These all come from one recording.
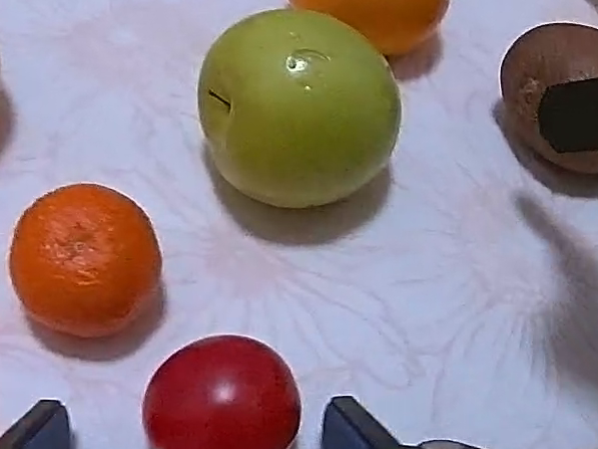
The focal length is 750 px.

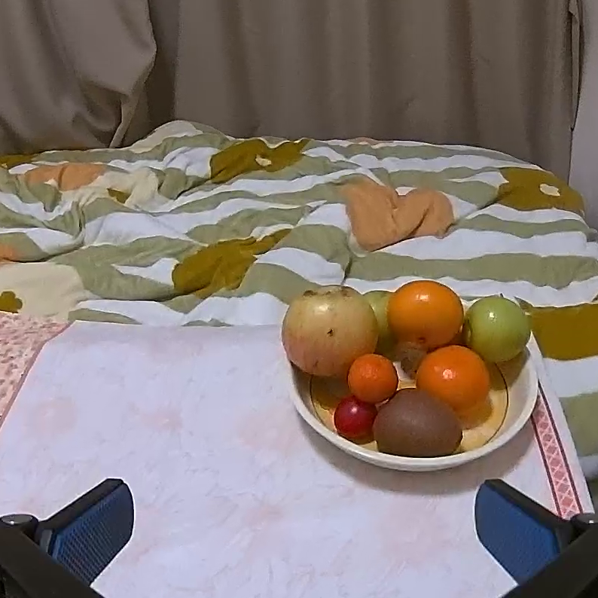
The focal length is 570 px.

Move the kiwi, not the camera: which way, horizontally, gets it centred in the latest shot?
left
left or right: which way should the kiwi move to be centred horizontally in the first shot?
left
